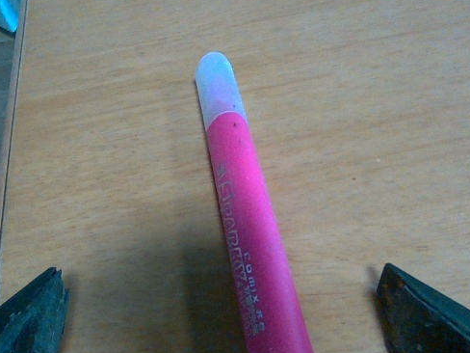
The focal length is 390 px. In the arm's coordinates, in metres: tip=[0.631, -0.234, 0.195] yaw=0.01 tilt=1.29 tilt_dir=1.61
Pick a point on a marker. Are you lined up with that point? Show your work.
Marker: pixel (256, 250)
Going straight down, the gripper lands at: (213, 308)
Offset right in the image ≈ 0.012 m
Offset up in the image ≈ 0.008 m
Image right, in the arm's axes = (cos(yaw), sin(yaw)) = (cos(0.01), sin(0.01)) = (1.000, 0.010)
Image up, in the arm's axes = (-sin(yaw), cos(yaw)) = (-0.010, 1.000)
Move = offset right × image right + offset up × image up = 0.012 × (1.000, 0.010) + 0.008 × (-0.010, 1.000) = (0.012, 0.008) m
Goal = tip + move = (0.631, -0.234) + (0.012, 0.008) = (0.643, -0.226) m
Distance to move = √(0.012² + 0.008²) = 0.014 m
Lined up (within 0.02 m)? 0.014 < 0.02, so yes
